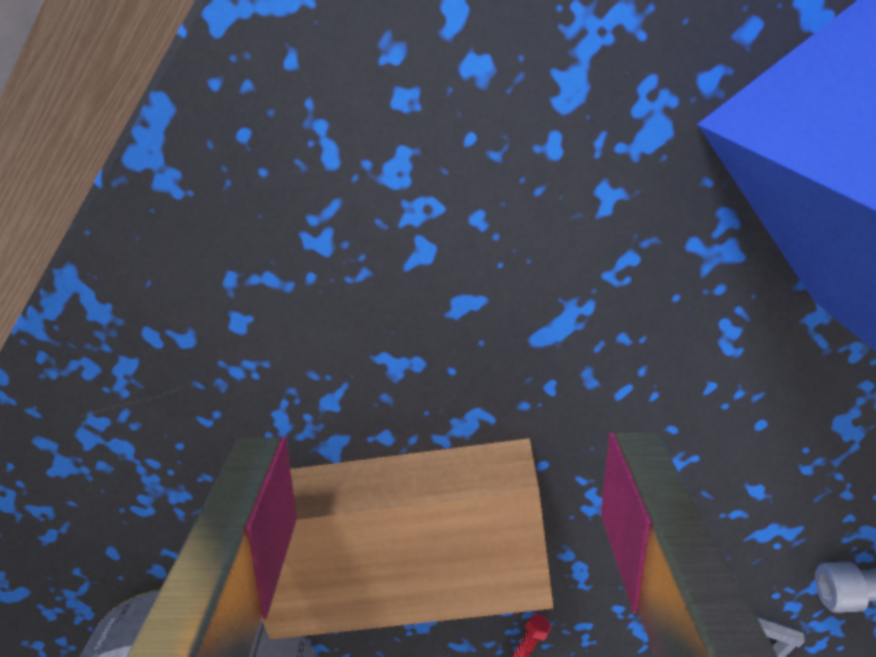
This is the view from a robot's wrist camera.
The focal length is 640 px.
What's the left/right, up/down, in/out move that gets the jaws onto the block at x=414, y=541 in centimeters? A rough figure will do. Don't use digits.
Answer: One centimetre left, two centimetres down, zero centimetres forward.
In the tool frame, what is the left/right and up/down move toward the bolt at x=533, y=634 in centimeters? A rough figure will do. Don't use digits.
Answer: Two centimetres right, seven centimetres down.
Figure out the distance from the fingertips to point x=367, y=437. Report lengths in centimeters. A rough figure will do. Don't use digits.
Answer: Three centimetres.
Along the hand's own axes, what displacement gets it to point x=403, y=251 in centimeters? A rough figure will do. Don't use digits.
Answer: One centimetre left, four centimetres up, two centimetres forward.
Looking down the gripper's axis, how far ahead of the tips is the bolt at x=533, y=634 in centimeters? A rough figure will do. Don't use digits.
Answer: Two centimetres.
